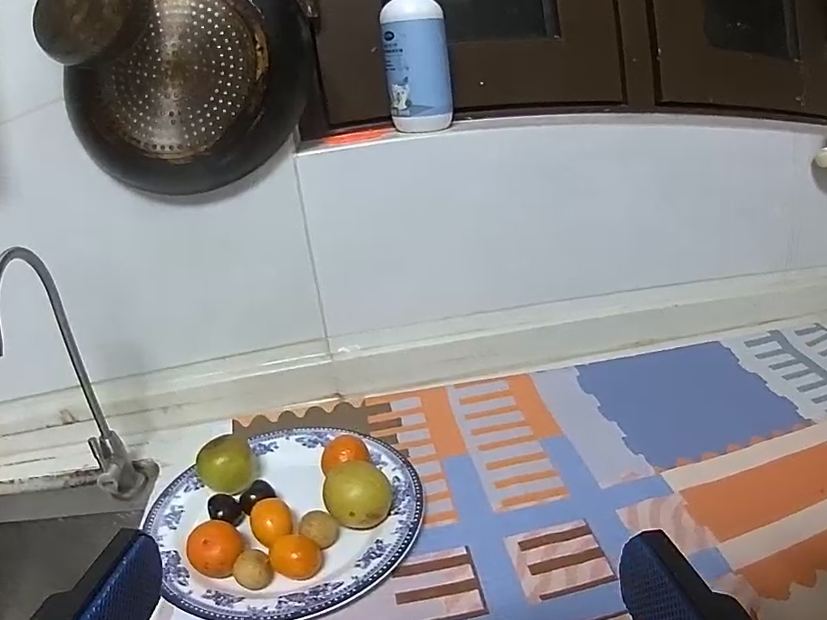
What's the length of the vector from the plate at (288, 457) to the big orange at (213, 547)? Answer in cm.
13.7 cm.
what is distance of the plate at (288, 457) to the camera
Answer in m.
0.479 m.
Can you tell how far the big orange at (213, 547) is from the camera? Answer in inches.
13.9 in.
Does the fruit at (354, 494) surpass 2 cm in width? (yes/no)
Yes.
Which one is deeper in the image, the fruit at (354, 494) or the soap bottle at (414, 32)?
The soap bottle.
